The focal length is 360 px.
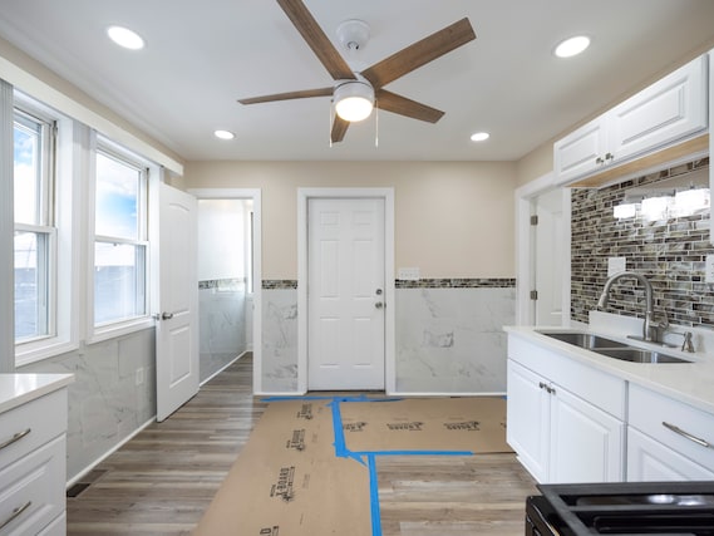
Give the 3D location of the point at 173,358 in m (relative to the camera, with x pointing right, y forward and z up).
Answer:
(-1.60, 3.09, -0.79)

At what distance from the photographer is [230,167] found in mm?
3557

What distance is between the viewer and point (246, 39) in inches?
67.4

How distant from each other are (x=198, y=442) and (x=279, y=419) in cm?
64

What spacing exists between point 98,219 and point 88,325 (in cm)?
74

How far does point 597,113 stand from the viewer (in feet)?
8.28

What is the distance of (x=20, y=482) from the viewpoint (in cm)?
110

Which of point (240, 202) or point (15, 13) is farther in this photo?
point (240, 202)

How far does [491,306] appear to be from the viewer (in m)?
3.63

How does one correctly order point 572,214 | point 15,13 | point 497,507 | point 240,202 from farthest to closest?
point 240,202, point 572,214, point 497,507, point 15,13

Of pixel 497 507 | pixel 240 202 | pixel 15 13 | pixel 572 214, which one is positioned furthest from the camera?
pixel 240 202

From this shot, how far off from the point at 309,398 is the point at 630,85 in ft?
11.2

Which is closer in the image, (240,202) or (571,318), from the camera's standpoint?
(571,318)

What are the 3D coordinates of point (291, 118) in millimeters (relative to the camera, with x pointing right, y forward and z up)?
(-473, 2579, 1076)

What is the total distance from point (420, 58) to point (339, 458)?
2.36 meters

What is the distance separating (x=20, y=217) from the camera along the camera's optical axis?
1.90m

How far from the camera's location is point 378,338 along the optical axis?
146 inches

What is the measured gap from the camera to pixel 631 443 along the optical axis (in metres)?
1.39

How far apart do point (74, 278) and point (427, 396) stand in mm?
3050

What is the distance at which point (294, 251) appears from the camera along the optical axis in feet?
11.8

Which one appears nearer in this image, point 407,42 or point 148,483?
point 407,42

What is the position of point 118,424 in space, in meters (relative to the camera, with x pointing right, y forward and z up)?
(-1.70, 2.52, -1.11)

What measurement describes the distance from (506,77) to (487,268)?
1.96 meters
